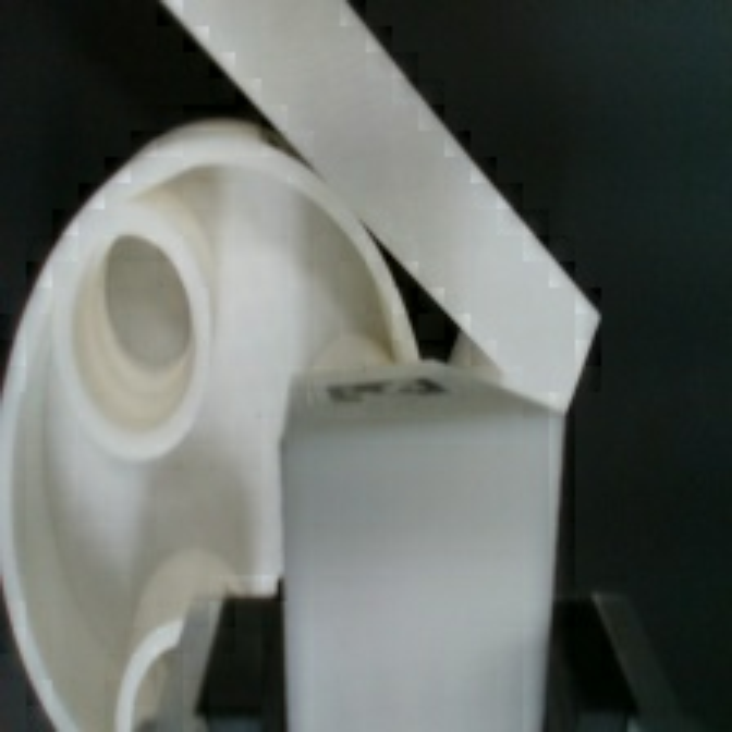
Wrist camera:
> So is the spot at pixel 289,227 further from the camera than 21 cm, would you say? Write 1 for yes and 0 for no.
0
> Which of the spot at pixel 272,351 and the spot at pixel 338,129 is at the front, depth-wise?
The spot at pixel 338,129 is closer to the camera.
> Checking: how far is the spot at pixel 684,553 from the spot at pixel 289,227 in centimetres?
My estimate is 16.8 cm.
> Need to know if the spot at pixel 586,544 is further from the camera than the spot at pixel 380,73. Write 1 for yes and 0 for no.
1
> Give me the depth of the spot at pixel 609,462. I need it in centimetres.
About 18.6 cm from the camera.
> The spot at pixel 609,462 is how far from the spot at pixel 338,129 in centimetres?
About 12.5 cm.
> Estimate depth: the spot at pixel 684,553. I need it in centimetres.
Its depth is about 20.0 cm.
